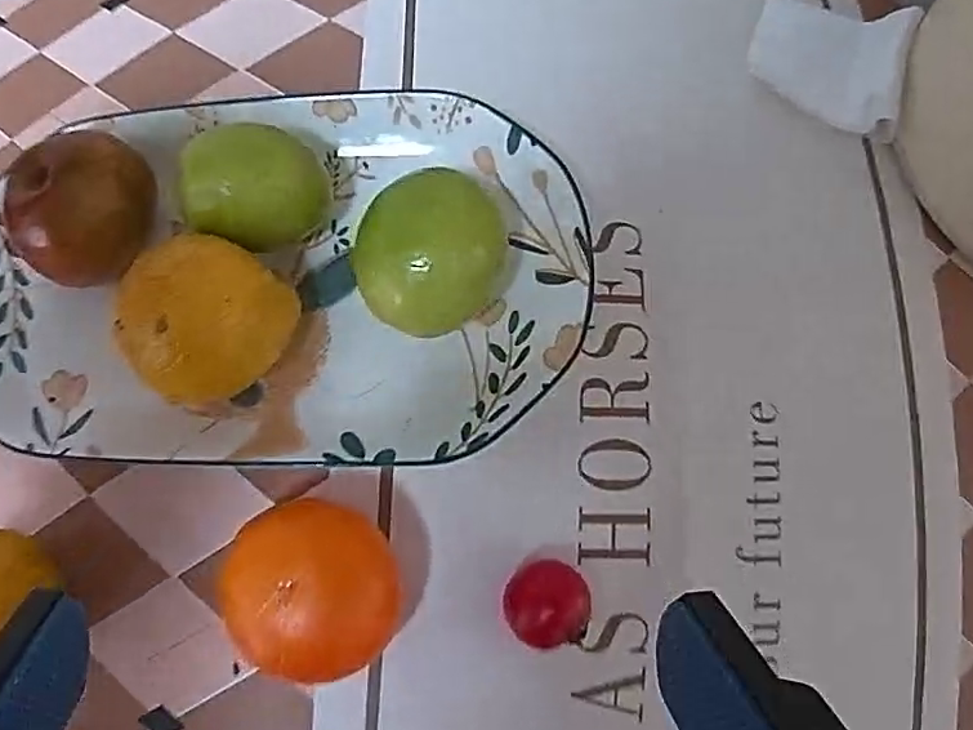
Suppose this picture is shown in a mirrored, selfie-style preview. Does the green apple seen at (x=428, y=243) appear on the left or right side of the round yellow citrus fruit seen at (x=206, y=317)?
(1) left (2) right
(1)
Stitching this image onto the left end of a panorama, would the round yellow citrus fruit seen at (x=206, y=317) sit nearer the stitch line than the far edge?
(1) no (2) yes
(1)
Tearing strips off a print of this image starting at its bottom, which of the large orange seen at (x=307, y=586) or the green apple is torn away first?
(1) the green apple (2) the large orange
(2)
